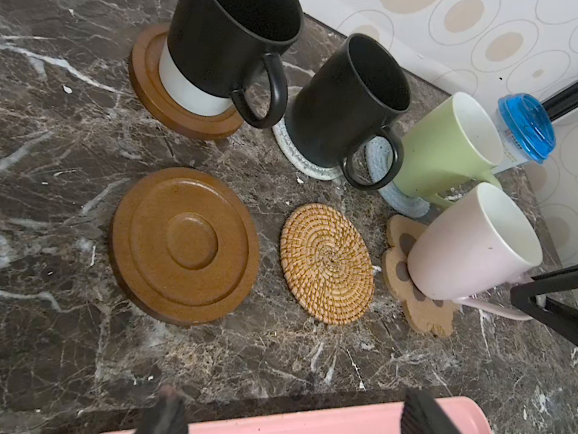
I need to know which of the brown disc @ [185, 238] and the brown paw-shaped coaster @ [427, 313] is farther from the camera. The brown paw-shaped coaster
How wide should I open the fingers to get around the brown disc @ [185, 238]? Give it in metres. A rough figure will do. Roughly 0.11 m
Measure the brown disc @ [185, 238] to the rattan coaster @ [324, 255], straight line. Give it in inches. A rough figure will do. Roughly 5 in
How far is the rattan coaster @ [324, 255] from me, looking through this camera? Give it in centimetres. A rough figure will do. Roughly 36 cm
